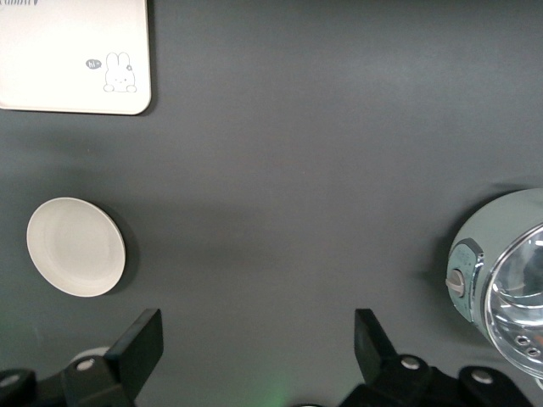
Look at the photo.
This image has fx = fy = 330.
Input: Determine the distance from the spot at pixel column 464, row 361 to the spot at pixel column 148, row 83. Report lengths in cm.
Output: 74.3 centimeters
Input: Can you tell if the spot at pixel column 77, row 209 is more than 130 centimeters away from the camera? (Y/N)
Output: N
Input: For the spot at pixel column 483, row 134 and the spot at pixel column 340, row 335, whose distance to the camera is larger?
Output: the spot at pixel column 340, row 335
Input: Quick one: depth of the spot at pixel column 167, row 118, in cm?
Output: 55.4 centimeters
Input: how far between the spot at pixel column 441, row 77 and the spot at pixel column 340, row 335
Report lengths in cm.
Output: 47.0 centimeters
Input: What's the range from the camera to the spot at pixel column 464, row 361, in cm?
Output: 59.5 centimeters
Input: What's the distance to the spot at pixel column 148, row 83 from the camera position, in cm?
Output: 54.1 centimeters
